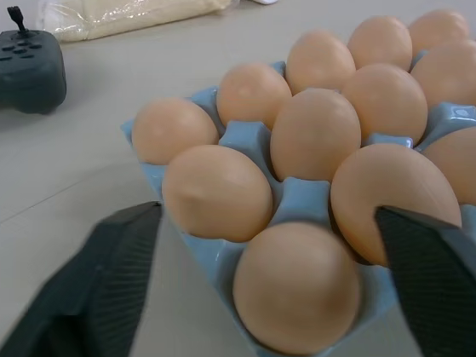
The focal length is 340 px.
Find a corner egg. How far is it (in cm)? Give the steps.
Pixel: (297, 285)
Endpoints: (258, 235), (335, 341)
Size in pixels = √((335 - 258)² + (341 - 235)²) = 131 px
Actual size ≈ 3.6 cm
Depth = focal length × actual size / size in pixels = 340 × 3.6 / 131 = 9.3 cm
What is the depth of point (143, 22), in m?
0.32
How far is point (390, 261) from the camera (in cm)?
9.1
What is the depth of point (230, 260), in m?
0.11
